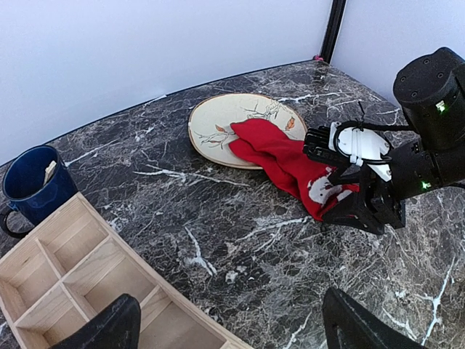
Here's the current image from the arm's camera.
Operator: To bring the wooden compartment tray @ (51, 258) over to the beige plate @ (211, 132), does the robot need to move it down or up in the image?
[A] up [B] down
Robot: A
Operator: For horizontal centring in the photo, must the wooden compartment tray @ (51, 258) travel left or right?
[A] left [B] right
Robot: B
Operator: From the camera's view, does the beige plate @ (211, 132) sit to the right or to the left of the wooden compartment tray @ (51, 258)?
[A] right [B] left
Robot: A
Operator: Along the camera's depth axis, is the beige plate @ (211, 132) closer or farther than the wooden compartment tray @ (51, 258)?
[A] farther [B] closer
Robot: A
